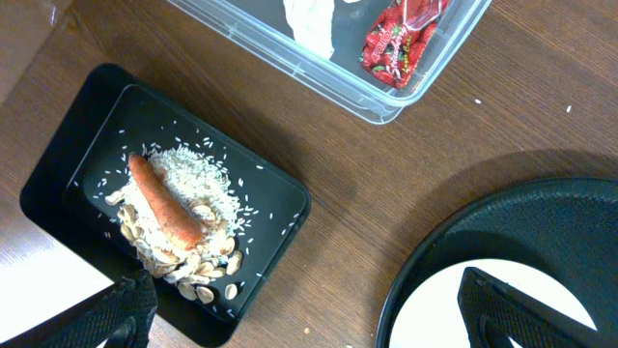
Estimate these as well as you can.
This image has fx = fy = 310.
Along the direction of approach, how far does the black bin at pixel (83, 135) lie ahead of the tips? Tell me briefly.
=> 26.9 cm ahead.
left/right distance from the fingertips to the black bin at pixel (83, 135)
Answer in a sentence.
=> I'd say 26.0 cm to the left.
